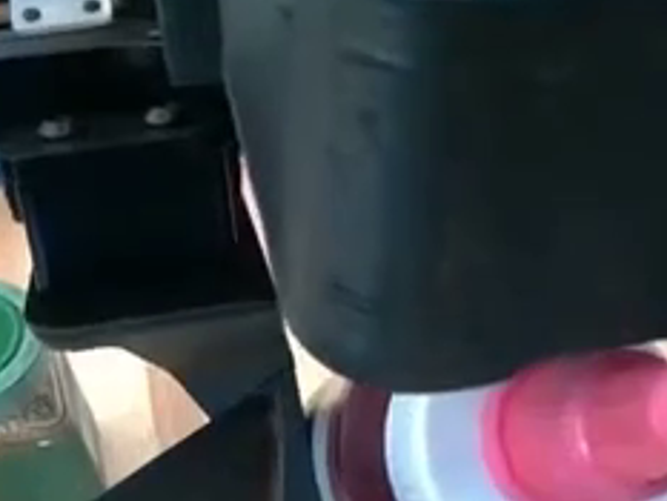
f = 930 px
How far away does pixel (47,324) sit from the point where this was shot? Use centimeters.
10.6
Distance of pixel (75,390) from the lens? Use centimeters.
32.3
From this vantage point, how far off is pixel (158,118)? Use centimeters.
10.9
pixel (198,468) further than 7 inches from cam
No
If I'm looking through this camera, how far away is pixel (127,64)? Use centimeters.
11.9
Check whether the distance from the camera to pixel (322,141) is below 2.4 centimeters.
No
